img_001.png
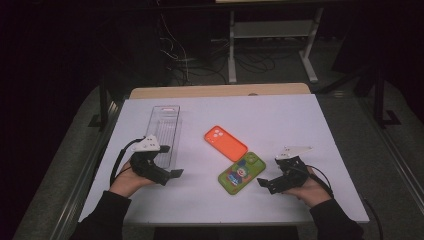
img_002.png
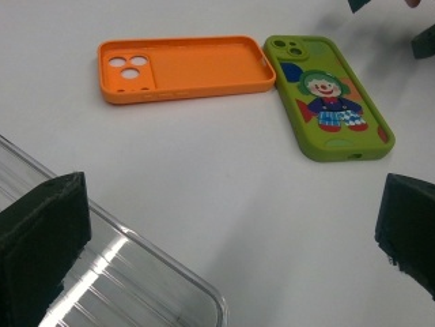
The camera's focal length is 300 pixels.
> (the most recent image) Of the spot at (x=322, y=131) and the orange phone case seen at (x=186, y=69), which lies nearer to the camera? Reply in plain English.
That would be the spot at (x=322, y=131).
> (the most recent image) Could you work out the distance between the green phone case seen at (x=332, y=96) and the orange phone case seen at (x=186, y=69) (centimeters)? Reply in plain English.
That's roughly 13.1 cm.
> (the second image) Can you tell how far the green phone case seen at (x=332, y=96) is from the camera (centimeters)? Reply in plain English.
Somewhere near 25.8 cm.
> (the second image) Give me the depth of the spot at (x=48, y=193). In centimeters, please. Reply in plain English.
It's 6.9 cm away.
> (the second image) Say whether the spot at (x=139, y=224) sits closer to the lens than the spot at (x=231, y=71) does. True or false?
true
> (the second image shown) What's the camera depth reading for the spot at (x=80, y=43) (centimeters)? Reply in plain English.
About 28.1 cm from the camera.
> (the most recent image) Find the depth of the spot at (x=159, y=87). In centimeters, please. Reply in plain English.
25.3 cm from the camera.
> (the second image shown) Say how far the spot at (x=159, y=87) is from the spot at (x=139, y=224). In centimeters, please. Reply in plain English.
approx 12.5 cm
